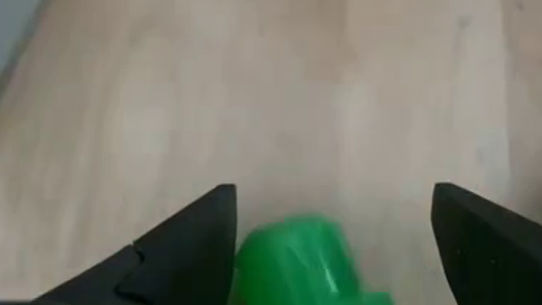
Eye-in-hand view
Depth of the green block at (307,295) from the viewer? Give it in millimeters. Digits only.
98
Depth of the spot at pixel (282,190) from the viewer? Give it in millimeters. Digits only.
112
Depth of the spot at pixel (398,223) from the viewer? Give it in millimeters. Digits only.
111
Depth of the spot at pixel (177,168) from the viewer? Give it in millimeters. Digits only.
112
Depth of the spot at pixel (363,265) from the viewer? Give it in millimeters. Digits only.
111
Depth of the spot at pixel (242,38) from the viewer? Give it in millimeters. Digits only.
117
